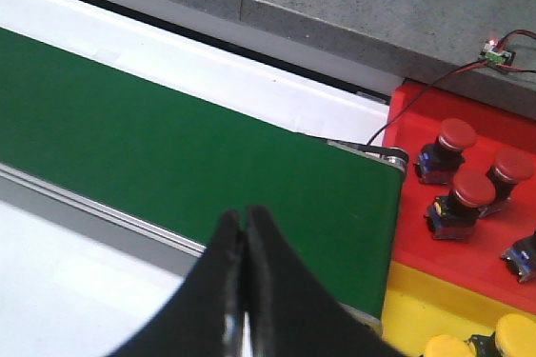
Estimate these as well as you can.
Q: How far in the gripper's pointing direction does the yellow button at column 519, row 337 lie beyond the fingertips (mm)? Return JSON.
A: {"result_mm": 170}
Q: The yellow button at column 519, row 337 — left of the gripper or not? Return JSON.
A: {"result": false}
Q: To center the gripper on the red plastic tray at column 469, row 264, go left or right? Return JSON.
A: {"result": "right"}
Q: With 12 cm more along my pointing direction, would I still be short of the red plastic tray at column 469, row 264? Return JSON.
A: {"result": true}
